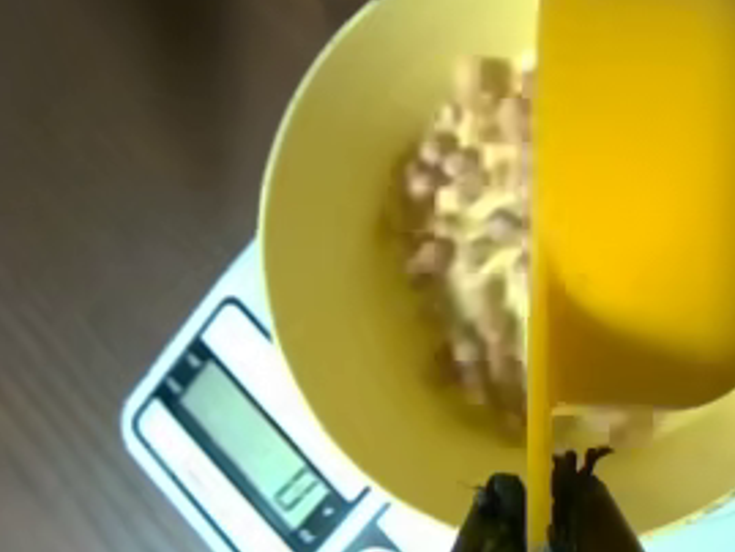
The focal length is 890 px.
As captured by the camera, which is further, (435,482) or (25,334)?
(25,334)

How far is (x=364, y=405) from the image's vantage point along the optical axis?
193 millimetres

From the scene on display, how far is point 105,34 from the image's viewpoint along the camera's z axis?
307 mm

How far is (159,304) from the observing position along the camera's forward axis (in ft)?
0.970

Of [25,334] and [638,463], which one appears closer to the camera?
[638,463]

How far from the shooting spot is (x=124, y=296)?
0.301m

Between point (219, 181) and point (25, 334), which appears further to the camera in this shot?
point (25, 334)

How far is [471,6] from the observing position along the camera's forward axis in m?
0.185

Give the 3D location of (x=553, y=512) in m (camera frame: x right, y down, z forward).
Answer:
(0.018, 0.023, 0.085)

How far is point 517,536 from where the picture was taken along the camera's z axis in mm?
82

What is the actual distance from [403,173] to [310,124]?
2.9 cm

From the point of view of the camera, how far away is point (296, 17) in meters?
0.280

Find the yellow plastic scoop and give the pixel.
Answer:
[659, 159]

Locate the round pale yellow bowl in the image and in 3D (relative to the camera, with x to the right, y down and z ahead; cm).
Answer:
[318,307], at (-1.0, 0.7, 19.7)

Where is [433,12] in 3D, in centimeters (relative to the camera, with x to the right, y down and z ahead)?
(1.4, -5.6, 18.5)

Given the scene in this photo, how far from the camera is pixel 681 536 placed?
0.693 feet

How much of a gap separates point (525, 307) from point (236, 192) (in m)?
0.120

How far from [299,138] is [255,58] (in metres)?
0.104

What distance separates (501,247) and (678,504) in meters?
0.071
